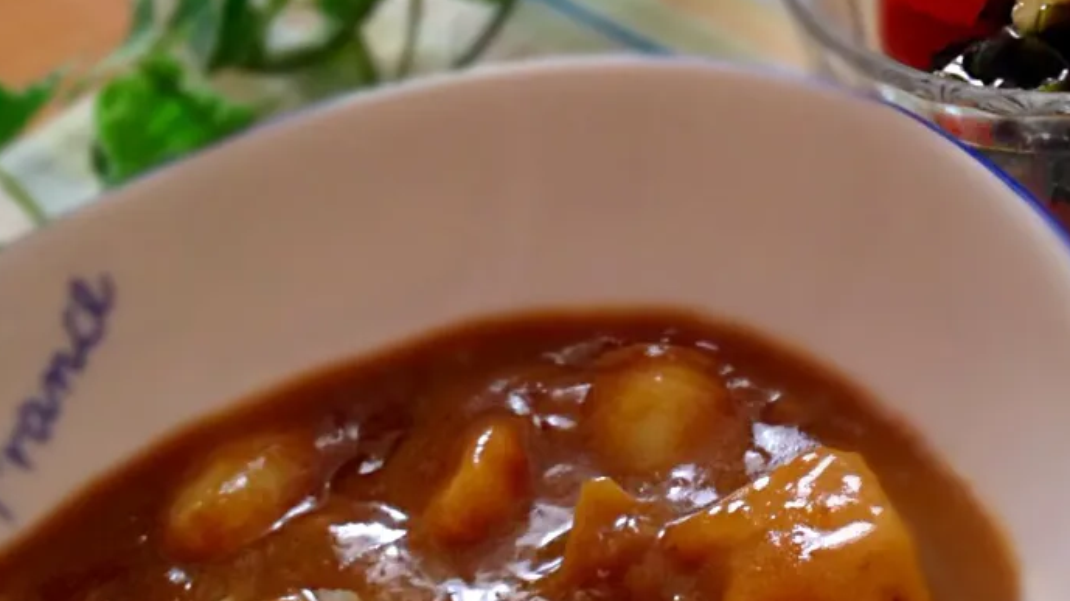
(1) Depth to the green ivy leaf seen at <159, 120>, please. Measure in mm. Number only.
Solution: 390
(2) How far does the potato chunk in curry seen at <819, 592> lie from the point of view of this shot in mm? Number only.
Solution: 302
